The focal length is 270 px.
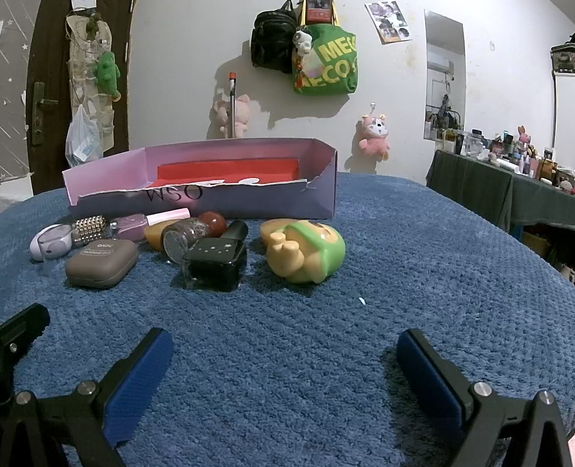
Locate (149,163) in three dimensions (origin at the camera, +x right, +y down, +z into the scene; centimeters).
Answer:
(-25.4, -13.4, 44.4)

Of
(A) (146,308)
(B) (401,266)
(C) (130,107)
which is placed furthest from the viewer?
(C) (130,107)

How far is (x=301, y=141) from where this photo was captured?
1.440 feet

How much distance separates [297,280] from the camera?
0.15m

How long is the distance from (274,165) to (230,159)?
3.04 inches

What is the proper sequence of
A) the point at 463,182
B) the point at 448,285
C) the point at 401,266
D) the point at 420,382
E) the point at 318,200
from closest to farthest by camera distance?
the point at 420,382 → the point at 448,285 → the point at 401,266 → the point at 318,200 → the point at 463,182

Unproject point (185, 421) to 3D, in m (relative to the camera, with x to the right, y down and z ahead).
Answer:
(-0.036, 0.065, 0.073)

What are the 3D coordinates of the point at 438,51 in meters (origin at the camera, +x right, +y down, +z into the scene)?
(0.898, -1.119, 1.158)

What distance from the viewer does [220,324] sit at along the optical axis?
0.406ft

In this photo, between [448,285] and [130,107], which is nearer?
[448,285]

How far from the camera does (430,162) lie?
1.43 meters

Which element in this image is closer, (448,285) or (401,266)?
(448,285)

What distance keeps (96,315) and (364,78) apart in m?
1.55

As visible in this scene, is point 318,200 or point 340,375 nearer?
point 340,375

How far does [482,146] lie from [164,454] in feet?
5.30

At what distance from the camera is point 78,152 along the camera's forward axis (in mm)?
837

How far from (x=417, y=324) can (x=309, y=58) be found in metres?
1.30

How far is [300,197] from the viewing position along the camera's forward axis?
0.815 ft

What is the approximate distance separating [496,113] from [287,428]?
80.48 inches

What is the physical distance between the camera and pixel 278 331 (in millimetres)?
120

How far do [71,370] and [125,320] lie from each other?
0.04m

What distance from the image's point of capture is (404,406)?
79 millimetres

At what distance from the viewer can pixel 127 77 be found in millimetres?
1215
